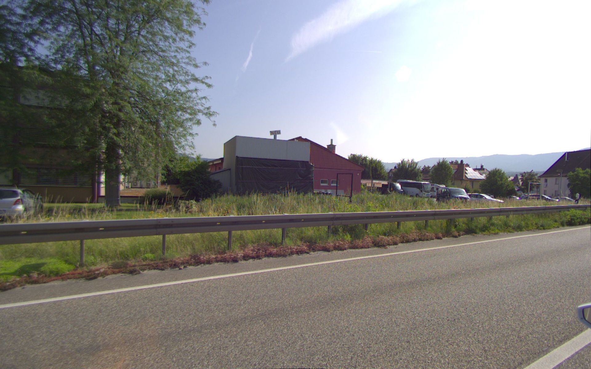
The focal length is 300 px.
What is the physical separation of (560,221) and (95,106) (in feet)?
77.1

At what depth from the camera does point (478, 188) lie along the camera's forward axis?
71134 millimetres

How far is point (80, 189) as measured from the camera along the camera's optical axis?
2540 cm

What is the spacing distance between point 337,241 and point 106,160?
15.9m

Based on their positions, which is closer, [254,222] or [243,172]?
[254,222]

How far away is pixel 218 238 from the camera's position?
6.94m

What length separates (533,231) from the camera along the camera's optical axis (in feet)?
36.2

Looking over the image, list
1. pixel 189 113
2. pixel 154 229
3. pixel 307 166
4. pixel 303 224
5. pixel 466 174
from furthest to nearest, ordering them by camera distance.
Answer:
pixel 466 174 > pixel 307 166 > pixel 189 113 > pixel 303 224 > pixel 154 229

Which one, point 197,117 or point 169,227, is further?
point 197,117

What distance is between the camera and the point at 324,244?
24.3 ft

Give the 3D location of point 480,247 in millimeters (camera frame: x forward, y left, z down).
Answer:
(7894, -4745, 1517)

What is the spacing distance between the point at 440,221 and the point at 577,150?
9122 cm

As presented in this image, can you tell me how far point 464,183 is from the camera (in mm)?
69340

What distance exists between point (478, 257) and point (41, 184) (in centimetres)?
3031

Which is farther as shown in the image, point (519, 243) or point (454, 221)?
point (454, 221)

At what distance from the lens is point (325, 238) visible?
25.1 feet

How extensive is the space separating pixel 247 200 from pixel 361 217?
11469 millimetres

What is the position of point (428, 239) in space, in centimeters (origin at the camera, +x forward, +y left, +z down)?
(881, -382, 149)

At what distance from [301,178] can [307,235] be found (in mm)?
17023

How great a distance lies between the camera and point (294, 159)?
2446cm

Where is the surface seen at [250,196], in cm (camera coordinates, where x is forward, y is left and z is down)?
(1995, 311, 63)

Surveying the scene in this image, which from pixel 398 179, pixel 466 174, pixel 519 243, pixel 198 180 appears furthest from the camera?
pixel 466 174

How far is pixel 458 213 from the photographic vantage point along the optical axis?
1038 cm
